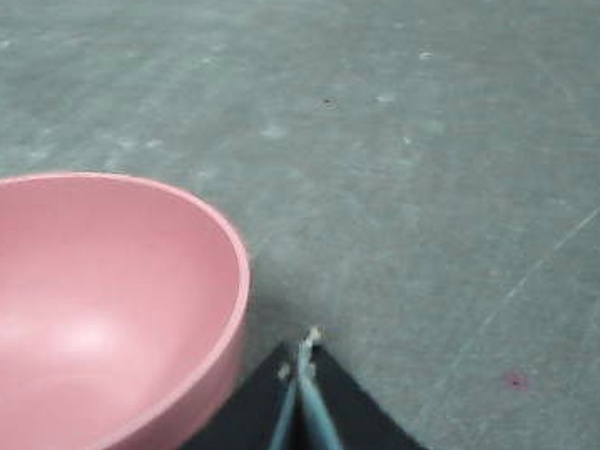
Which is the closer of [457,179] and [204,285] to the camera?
[204,285]

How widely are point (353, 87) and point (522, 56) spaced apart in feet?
0.453

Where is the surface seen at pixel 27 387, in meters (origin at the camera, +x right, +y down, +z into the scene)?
(-0.101, 0.060, 0.282)

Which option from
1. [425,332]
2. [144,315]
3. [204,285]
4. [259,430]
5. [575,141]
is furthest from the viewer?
[575,141]

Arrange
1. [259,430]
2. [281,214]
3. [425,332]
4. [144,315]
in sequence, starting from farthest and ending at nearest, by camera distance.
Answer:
[281,214] → [425,332] → [144,315] → [259,430]

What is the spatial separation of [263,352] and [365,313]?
0.049 meters

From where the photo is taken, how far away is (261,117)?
1.624ft

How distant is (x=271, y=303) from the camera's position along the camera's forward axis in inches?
13.30

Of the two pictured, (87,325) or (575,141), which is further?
(575,141)

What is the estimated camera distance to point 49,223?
290 millimetres

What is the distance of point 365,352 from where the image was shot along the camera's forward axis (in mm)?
310

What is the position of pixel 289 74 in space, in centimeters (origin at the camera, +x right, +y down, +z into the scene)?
(-0.7, -11.2, 55.6)

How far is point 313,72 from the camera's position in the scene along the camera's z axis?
55.8 cm

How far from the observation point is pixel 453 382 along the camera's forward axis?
0.295m

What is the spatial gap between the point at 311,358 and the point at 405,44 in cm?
50.9

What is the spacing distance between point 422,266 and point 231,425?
0.267 m

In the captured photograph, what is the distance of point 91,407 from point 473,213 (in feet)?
0.704

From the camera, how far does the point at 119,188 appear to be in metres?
0.285

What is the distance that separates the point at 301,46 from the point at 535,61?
180 millimetres

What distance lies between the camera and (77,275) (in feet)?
0.963

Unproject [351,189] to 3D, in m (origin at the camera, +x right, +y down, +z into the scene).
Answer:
(0.029, -0.019, 0.415)

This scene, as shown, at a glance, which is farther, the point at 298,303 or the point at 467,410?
the point at 298,303

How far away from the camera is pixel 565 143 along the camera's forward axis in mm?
450
